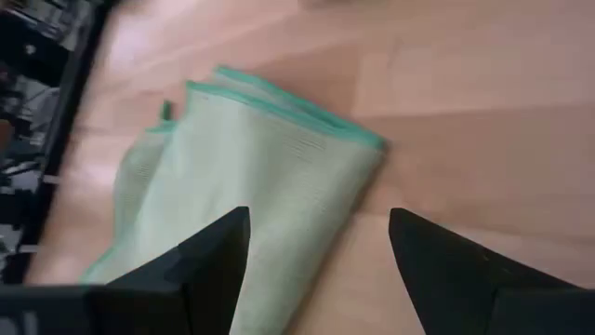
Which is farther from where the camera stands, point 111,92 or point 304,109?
point 111,92

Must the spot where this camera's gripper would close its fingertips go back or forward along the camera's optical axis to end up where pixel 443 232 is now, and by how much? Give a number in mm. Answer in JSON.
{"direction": "back", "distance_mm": 27}

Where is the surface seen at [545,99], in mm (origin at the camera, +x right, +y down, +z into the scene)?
(88, -24, 107)

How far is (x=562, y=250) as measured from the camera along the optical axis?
0.09m

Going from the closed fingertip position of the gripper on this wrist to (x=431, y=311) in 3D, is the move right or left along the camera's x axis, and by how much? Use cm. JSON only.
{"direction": "right", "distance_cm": 2.5}

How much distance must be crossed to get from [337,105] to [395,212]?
8.0 cm

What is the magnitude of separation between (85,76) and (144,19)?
196 mm

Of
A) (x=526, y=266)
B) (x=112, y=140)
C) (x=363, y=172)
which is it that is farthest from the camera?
(x=112, y=140)

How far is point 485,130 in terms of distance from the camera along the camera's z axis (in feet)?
0.38

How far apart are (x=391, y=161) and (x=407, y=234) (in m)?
0.05

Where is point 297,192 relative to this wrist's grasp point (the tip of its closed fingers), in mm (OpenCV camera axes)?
(-11, -5, 49)

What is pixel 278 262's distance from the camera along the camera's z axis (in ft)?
0.49

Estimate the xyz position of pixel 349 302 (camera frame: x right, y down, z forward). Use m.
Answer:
(0.023, 0.060, 0.133)

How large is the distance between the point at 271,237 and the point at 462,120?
104 mm

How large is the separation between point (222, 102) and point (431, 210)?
15.4 centimetres

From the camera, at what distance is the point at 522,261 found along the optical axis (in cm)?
10.0

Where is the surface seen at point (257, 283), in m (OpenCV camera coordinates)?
(-0.020, 0.060, 0.154)

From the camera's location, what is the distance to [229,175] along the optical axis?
0.625 feet

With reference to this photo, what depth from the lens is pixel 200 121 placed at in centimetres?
22.9

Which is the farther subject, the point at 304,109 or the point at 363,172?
the point at 304,109

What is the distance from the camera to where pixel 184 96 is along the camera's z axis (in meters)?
0.28

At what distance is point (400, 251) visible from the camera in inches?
3.84

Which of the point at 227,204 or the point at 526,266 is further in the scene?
the point at 227,204

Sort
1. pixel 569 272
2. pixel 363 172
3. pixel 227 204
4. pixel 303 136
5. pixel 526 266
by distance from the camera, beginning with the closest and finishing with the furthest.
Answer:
pixel 526 266 → pixel 569 272 → pixel 363 172 → pixel 303 136 → pixel 227 204

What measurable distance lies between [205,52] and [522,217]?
26.5cm

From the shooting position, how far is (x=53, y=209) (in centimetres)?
46.3

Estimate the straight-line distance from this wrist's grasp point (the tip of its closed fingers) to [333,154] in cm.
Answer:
5.1
